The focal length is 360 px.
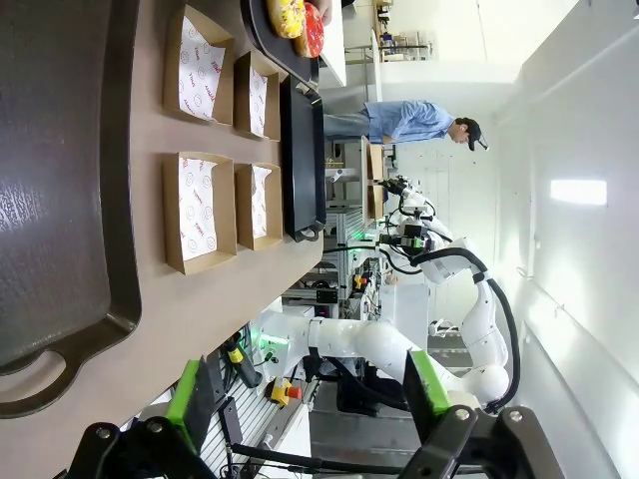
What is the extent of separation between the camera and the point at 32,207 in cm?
22.2

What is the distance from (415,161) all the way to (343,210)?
2.777 meters

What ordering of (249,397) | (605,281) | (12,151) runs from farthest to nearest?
(605,281) → (249,397) → (12,151)

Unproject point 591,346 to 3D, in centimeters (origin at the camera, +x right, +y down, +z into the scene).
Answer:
(225.3, 84.6, 230.3)

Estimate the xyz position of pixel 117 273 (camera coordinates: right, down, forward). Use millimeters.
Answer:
(-196, 29, 314)

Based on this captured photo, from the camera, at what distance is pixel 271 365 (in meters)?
1.009

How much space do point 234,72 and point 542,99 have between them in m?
3.945

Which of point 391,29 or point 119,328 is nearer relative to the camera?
point 119,328

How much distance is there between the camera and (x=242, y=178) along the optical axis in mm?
568

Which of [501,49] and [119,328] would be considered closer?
[119,328]

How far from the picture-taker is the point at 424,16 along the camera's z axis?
404.7 cm

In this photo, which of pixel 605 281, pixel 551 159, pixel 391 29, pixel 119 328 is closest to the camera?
pixel 119 328

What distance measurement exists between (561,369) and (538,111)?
276.4 cm

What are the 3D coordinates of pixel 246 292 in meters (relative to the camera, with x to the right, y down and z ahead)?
(-0.127, 0.084, 0.617)

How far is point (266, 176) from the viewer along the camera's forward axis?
0.684 m

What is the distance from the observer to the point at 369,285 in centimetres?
288.0

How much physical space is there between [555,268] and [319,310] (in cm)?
241.6

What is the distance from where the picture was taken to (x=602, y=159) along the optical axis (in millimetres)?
2222

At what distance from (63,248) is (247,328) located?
2.269 feet

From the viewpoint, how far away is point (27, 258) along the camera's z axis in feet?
0.721

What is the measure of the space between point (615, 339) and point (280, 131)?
2762 mm

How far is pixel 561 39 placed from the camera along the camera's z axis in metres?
2.571
